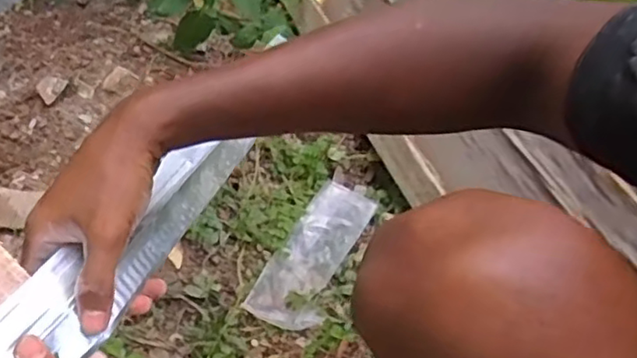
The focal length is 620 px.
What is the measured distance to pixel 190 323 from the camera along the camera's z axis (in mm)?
769

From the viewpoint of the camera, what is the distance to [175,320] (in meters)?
0.770

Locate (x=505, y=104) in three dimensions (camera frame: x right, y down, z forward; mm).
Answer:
(110, -44, 425)

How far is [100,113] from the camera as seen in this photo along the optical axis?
0.815m

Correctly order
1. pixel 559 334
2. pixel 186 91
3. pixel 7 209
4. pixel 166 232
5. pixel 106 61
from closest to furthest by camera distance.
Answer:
pixel 559 334
pixel 186 91
pixel 166 232
pixel 7 209
pixel 106 61

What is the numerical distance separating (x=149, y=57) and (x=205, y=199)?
496 millimetres

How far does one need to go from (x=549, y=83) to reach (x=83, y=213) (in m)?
0.284

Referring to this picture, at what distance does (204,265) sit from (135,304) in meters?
0.408

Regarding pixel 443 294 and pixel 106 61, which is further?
pixel 106 61

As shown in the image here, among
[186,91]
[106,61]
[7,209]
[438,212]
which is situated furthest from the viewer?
[106,61]

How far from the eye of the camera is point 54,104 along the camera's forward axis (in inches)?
32.48

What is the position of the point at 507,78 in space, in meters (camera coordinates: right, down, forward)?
(0.107, -0.058, 0.411)

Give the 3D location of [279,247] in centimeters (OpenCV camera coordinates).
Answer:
(-5.5, 9.3, 83.6)

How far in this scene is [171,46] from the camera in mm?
950

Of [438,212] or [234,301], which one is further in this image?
[234,301]

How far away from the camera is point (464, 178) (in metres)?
0.820

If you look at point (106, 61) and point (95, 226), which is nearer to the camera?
point (95, 226)

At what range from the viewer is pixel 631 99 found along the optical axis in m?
0.346

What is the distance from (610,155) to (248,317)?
20.49 inches

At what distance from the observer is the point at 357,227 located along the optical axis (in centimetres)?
84.5

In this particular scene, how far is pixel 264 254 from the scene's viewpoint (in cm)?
83.2

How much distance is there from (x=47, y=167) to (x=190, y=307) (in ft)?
0.856

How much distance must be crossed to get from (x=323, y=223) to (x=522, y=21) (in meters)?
0.488
